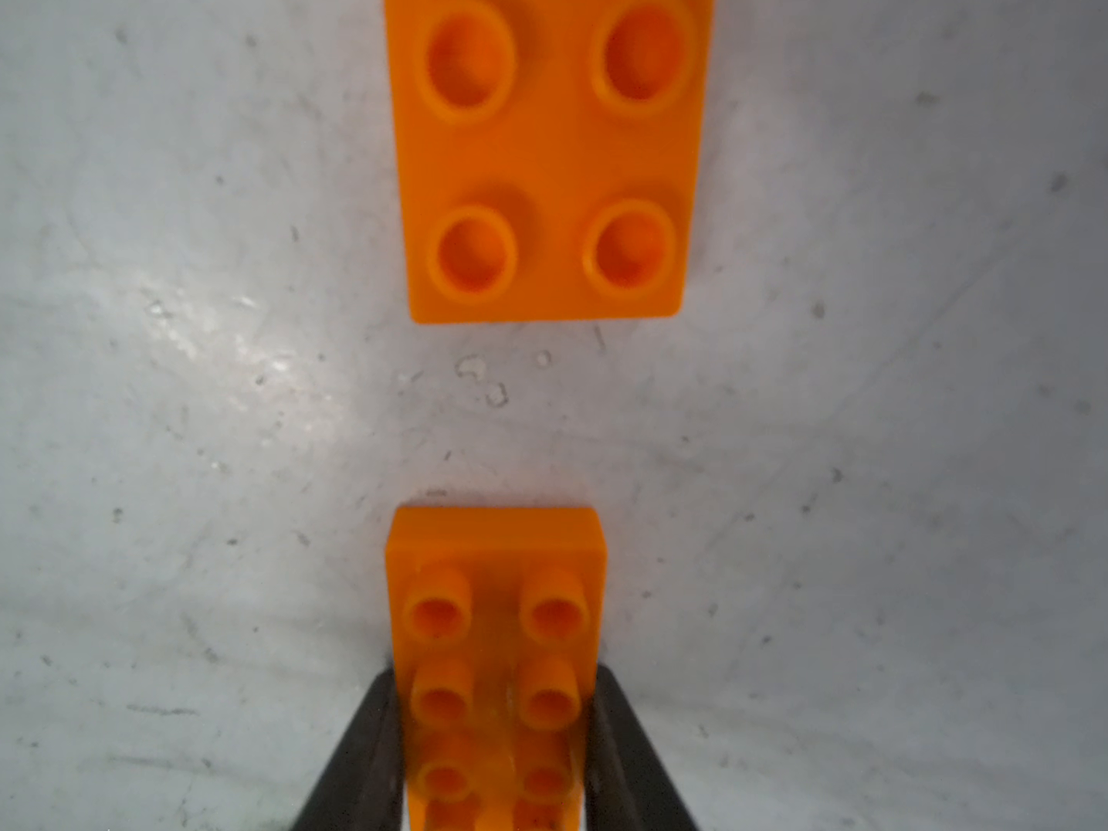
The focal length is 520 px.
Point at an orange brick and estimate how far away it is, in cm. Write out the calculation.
Position in the image: (544, 39)
Edge pixels: (396, 132), (699, 132)
Span in pixels = 699 - 396 = 303 px
Real span: about 3.1 cm
Depth = focal length * real span / span in pixels = 520 * 3.1 / 303 = 5.3 cm
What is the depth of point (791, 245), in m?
0.067
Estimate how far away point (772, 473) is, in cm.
7.9
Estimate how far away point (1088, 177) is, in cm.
6.4
